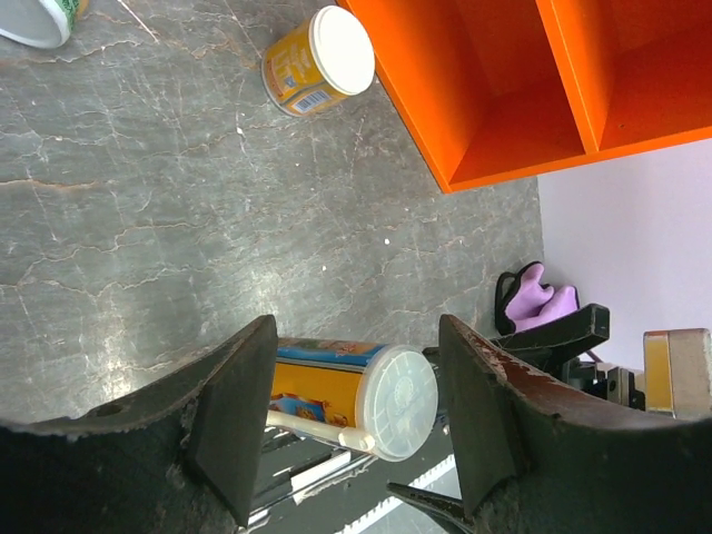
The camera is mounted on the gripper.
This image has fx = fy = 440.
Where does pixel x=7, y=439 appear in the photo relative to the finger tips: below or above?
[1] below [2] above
[1]
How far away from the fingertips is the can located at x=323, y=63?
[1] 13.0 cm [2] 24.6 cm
[2]
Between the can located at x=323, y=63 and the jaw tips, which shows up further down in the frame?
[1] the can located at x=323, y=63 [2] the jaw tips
[2]
